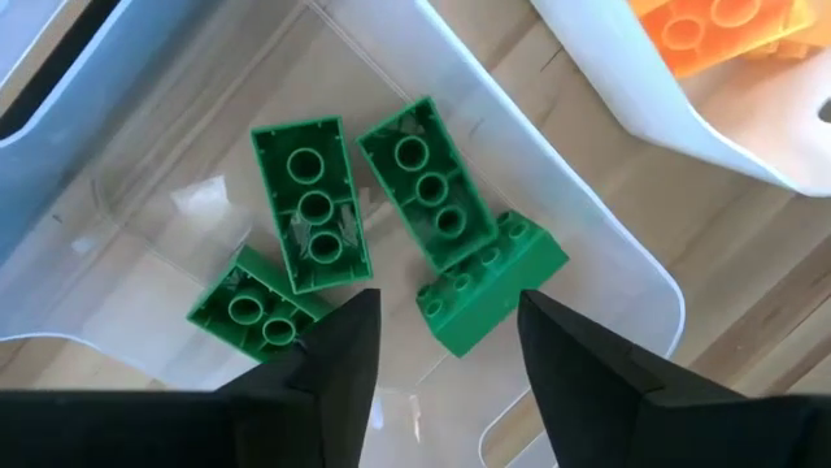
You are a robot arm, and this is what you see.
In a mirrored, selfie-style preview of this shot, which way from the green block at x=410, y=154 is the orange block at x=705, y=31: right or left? left
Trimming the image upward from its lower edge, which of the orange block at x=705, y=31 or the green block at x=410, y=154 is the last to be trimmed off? the orange block
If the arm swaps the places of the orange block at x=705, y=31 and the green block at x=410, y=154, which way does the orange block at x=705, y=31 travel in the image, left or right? left
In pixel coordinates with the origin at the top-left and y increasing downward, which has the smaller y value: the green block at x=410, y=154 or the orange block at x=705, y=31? the orange block
